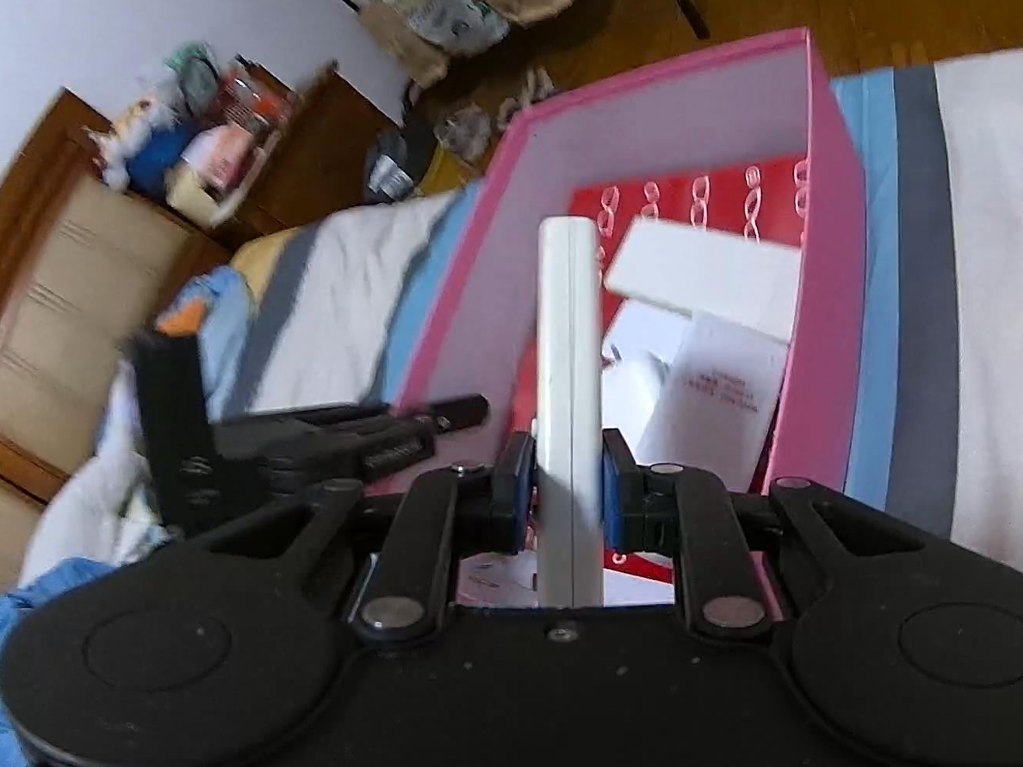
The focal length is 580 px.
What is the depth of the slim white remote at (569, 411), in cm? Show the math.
True size ~ 1.5 cm
Endpoints: (536, 412), (601, 411)
Size in the image = sqrt((601 - 536)**2 + (412 - 411)**2) = 65 px
Distance from the camera = focal length * true size / size in the image = 580 * 1.5 / 65 = 13.4 cm
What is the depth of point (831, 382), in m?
0.21
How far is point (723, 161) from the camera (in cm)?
33.6
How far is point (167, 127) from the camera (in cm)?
100.5
